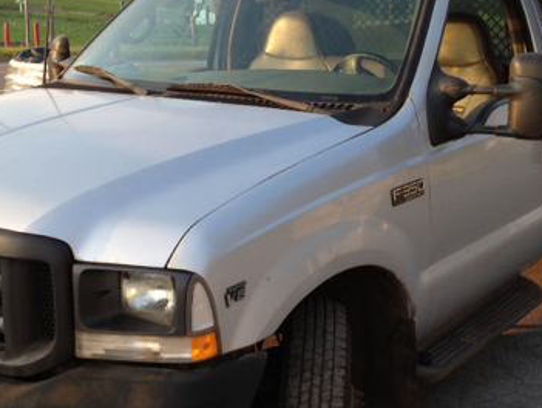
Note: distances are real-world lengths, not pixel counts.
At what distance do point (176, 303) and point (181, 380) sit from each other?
8.0 inches

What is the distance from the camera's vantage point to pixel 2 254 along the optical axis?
7.88 ft

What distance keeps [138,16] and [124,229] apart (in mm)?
2124

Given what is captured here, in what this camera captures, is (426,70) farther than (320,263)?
Yes

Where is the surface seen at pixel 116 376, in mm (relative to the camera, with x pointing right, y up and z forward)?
(-409, -456, 2388)

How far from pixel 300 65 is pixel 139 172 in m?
1.23

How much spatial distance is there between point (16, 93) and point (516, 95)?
214 cm

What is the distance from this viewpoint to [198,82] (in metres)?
3.71

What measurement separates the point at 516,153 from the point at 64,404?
8.07ft

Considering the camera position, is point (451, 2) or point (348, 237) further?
point (451, 2)

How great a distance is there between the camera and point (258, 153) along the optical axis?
286 cm

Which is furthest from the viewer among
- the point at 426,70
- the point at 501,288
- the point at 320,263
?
the point at 501,288

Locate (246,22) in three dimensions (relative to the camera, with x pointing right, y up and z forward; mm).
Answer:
(-109, 803, 3961)

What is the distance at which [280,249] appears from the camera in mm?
2644

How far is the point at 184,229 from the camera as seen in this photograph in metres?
2.42

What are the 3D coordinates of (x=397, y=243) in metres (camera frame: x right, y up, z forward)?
(0.45, -0.14, 3.21)

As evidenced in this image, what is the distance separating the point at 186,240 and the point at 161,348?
0.98 feet

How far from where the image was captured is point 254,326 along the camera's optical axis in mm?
2550

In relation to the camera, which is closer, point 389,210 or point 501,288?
point 389,210

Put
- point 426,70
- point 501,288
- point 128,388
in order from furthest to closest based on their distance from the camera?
point 501,288
point 426,70
point 128,388

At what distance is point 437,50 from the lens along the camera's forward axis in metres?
3.52

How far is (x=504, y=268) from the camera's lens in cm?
416

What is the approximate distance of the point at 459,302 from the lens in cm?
384
